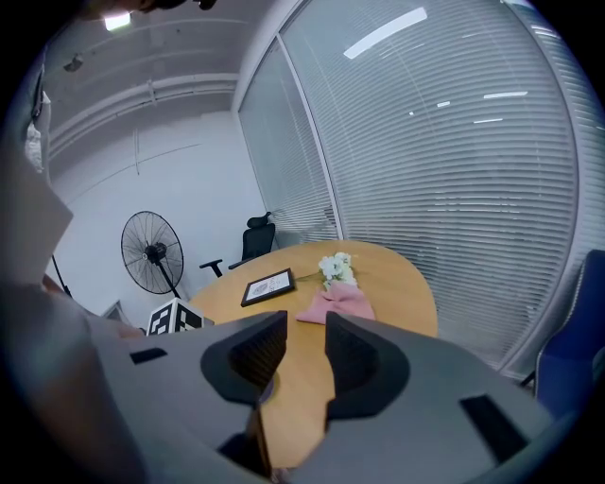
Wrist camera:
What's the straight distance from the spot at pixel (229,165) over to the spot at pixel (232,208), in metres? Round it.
~0.5 m
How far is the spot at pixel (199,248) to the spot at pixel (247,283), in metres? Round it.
roughly 1.3 m
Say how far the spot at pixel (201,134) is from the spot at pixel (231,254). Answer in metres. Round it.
I get 1.6 m.
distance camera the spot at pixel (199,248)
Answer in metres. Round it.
The depth is 1.5 m.
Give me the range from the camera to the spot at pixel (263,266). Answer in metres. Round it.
About 0.8 m.
